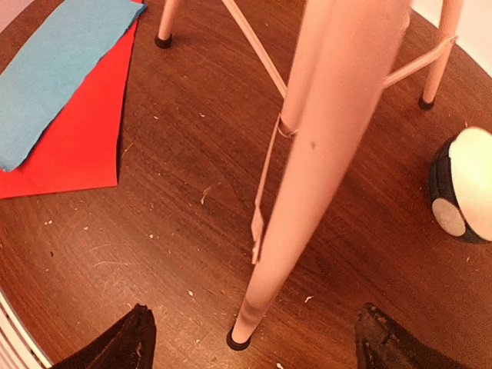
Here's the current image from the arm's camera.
Question: Please find the distance between the white-and-dark bowl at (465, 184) and the gripper's fingertips. Give it in inches. Leave out the unit.
Answer: 8.2

